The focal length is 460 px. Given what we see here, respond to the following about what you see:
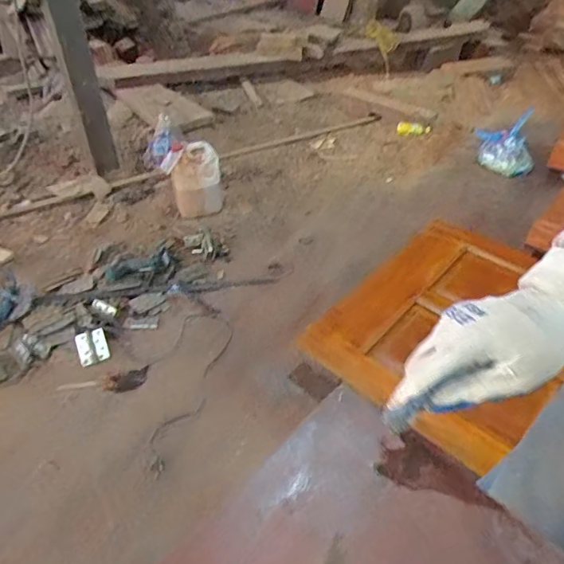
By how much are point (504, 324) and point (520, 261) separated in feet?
4.793

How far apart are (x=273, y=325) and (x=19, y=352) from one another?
78.6 centimetres

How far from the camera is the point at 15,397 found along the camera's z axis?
50.80 inches

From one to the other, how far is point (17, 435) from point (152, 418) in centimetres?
35.7

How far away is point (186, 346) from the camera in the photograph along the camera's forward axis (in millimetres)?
1418

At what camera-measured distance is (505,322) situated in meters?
0.314

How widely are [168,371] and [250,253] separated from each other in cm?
61.4

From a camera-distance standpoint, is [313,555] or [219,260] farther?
[219,260]

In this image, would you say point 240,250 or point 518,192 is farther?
point 518,192

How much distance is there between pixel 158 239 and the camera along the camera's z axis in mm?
1854

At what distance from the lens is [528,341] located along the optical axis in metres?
0.305

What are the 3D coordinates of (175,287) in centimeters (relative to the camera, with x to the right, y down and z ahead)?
(-38.1, 1.9, 163.1)

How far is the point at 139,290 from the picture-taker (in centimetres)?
159.1

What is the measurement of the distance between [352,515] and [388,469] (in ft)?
0.153

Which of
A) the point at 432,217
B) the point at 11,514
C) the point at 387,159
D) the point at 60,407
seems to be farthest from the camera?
the point at 387,159

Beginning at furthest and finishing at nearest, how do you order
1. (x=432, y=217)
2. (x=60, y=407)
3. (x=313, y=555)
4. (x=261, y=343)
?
(x=432, y=217), (x=261, y=343), (x=60, y=407), (x=313, y=555)

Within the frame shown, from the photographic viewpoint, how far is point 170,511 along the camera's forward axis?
3.444 feet

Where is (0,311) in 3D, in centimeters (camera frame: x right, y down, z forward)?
(-92.2, 9.8, 149.2)

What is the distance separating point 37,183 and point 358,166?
1.614 meters

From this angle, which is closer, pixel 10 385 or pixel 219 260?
pixel 10 385

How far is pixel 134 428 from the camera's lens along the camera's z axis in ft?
3.913

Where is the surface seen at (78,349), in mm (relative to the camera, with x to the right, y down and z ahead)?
(-627, 207, 1403)

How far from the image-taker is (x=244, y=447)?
1167mm
